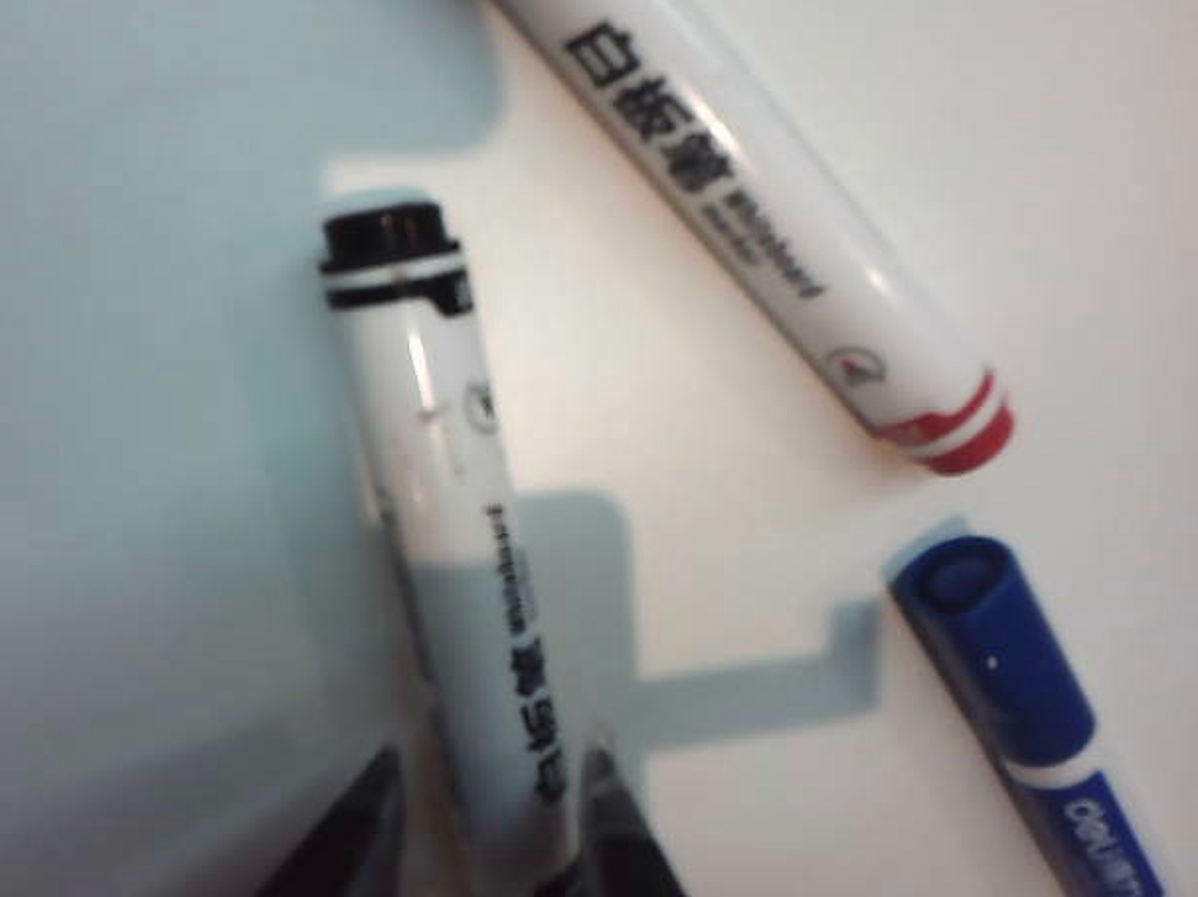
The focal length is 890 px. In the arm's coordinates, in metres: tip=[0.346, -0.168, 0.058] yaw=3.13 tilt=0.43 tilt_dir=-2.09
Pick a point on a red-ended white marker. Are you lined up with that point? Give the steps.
Red-ended white marker: at (629, 42)
Where the gripper would land: (485, 742)
Gap right in the image ≈ 0.013 m
Gap up in the image ≈ 0.077 m
Image right, in the arm's axes = (cos(yaw), sin(yaw)) = (cos(3.13), sin(3.13)) = (-1.000, 0.012)
Image up, in the arm's axes = (-sin(yaw), cos(yaw)) = (-0.012, -1.000)
Move = gap right * image right + gap up * image up = 0.013 * (-1.000, 0.012) + 0.077 * (-0.012, -1.000) = (-0.014, -0.077) m
Goal = tip + move = (0.346, -0.168) + (-0.014, -0.077) = (0.332, -0.245) m
Distance to move = sqrt((-0.014)^2 + (-0.077)^2) = 0.078 m
Lined up (within 0.02 m)? 0.078 >= 0.02, so no
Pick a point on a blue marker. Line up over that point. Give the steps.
Blue marker: at (963, 595)
Where the gripper would land: (485, 742)
Gap right in the image ≈ 0.063 m
Gap up in the image ≈ 0.014 m
Image right, in the arm's axes = (cos(yaw), sin(yaw)) = (cos(3.13), sin(3.13)) = (-1.000, 0.012)
Image up, in the arm's axes = (-sin(yaw), cos(yaw)) = (-0.012, -1.000)
Move = gap right * image right + gap up * image up = 0.063 * (-1.000, 0.012) + 0.014 * (-0.012, -1.000) = (-0.063, -0.013) m
Goal = tip + move = (0.346, -0.168) + (-0.063, -0.013) = (0.283, -0.181) m
Distance to move = sqrt((-0.063)^2 + (-0.013)^2) = 0.064 m
Already lined up (within 0.02 m)? 0.064 >= 0.02, so no
